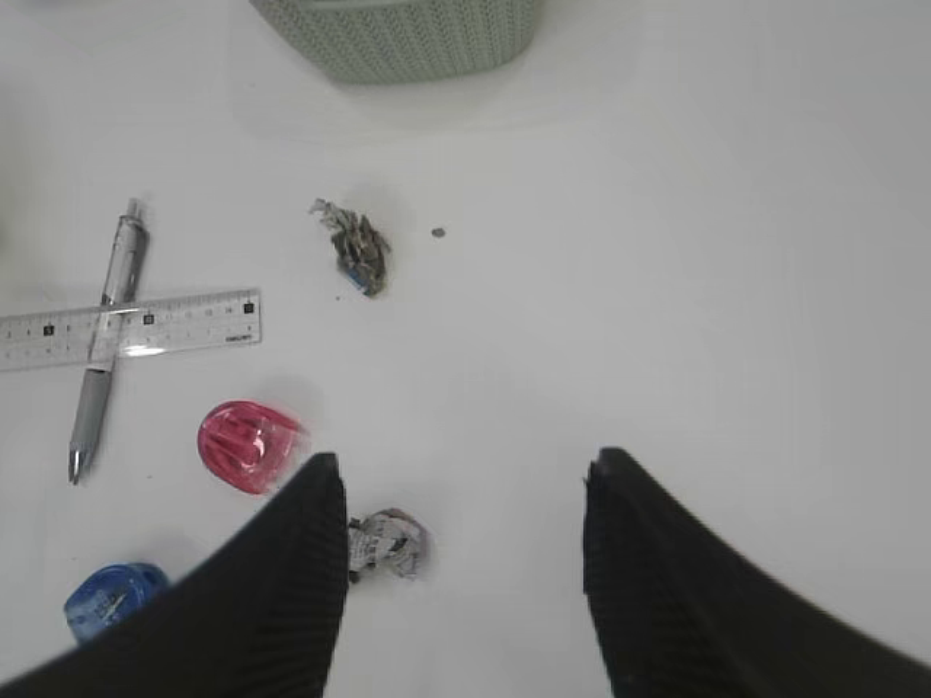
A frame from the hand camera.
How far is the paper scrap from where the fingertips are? Around 18.4 centimeters.
